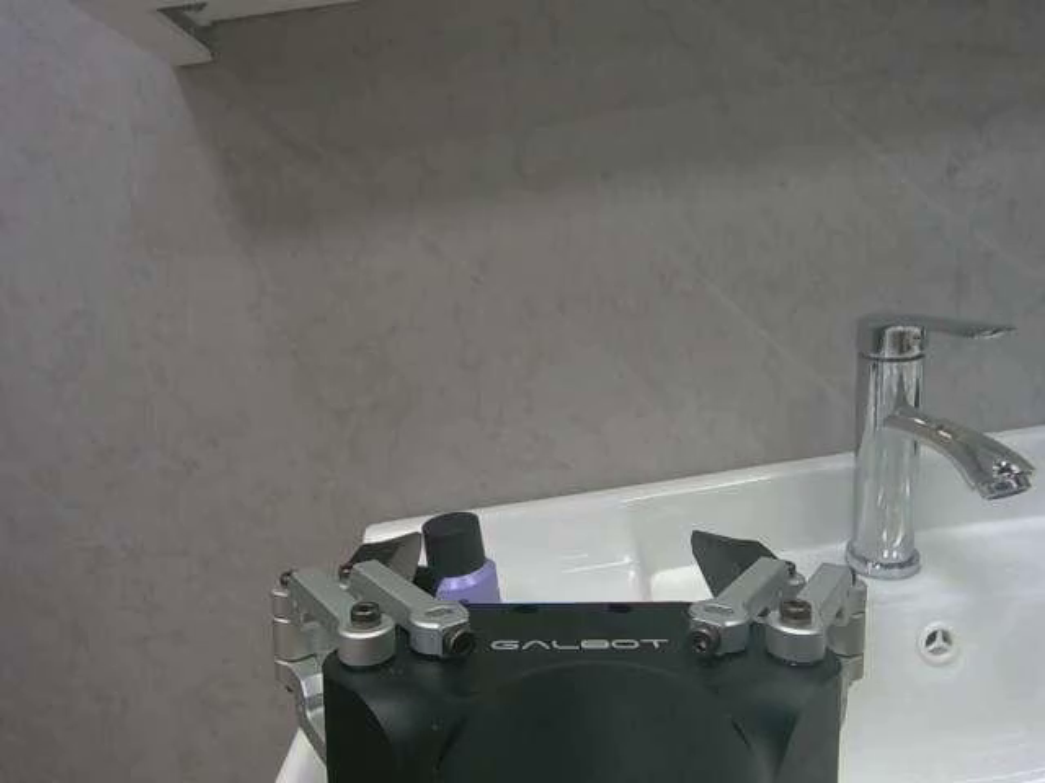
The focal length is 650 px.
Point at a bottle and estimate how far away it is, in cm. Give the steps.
Position in the image: (462, 558)
Opposite edges: (428, 565), (486, 555)
Span in pixels = √((486 - 428)² + (565 - 555)²) = 59 px
Actual span ≈ 3.3 cm
Depth = focal length · actual span / span in pixels = 650 · 3.3 / 59 = 36.4 cm
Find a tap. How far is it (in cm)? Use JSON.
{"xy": [895, 449], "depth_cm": 44.7}
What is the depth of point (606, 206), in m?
0.491
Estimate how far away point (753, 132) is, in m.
0.482
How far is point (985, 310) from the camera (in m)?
0.518
